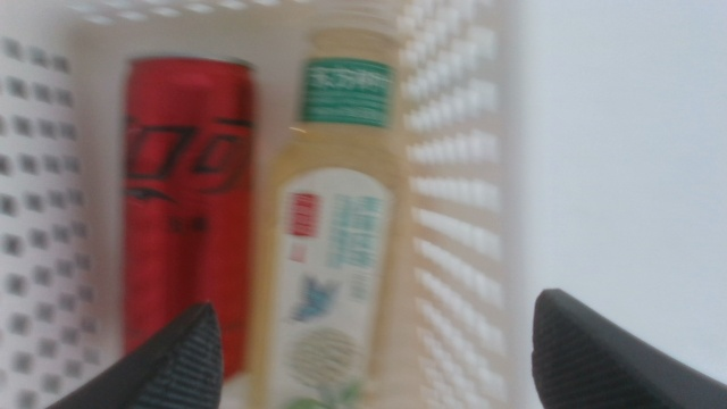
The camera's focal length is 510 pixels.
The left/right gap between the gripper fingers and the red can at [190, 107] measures 7.3 centimeters left.
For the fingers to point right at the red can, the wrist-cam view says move up.
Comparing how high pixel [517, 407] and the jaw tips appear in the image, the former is lower.
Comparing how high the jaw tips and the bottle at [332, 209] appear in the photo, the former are lower.
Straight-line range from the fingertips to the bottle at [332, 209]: 8.4 centimeters.
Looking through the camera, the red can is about 20.8 centimeters away.
